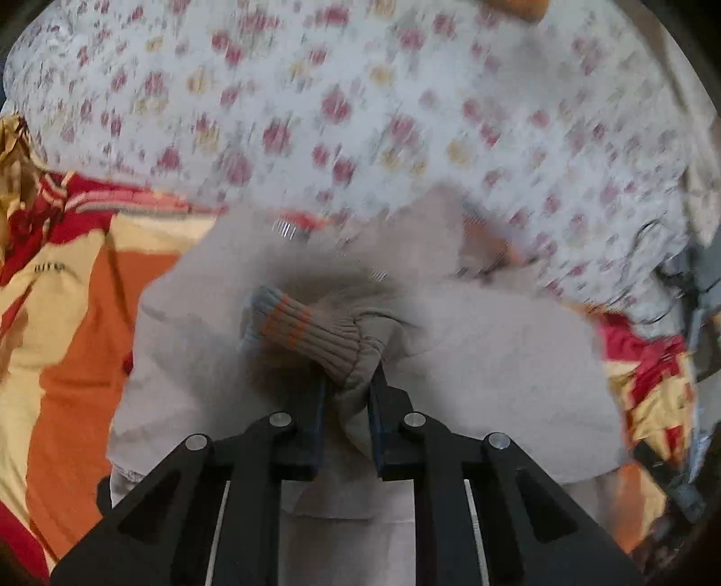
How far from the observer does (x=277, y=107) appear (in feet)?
0.65

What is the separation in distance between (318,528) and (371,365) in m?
0.10

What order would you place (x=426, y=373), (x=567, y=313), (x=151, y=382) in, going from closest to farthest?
(x=151, y=382) < (x=426, y=373) < (x=567, y=313)

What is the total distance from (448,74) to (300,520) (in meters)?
0.37

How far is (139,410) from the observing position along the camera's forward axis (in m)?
0.10

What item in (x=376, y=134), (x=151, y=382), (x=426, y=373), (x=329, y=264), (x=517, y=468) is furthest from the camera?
(x=376, y=134)

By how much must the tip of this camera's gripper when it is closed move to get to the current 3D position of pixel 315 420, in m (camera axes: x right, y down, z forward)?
(-0.010, 0.004, -0.051)

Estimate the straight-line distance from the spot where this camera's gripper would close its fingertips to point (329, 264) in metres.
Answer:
0.09

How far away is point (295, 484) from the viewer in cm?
11.6

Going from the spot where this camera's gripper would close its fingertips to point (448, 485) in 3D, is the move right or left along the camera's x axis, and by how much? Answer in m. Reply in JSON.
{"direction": "right", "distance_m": 0.024}

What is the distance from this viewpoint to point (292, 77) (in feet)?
0.62

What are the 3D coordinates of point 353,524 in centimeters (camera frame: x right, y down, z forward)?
(0.3, 12.4, 11.2)

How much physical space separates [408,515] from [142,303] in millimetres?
194

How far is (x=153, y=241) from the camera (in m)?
0.20

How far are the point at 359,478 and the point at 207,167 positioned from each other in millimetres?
275

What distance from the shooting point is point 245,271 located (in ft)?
0.56

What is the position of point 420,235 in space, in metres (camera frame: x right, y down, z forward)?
(0.064, -0.053, 0.235)

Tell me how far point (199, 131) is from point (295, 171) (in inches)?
4.12

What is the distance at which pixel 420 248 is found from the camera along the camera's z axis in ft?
0.78

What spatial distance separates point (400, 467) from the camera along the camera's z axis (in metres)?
0.06

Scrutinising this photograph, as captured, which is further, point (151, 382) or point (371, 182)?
point (371, 182)

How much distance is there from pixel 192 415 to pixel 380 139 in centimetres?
24.9

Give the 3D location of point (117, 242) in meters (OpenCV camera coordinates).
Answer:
(-0.217, -0.050, 0.192)

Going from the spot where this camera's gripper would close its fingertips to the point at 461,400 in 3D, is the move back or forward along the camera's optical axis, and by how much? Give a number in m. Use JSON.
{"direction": "forward", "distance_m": 0.029}

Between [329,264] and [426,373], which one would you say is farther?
[329,264]

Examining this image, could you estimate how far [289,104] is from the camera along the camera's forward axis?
19.9 cm
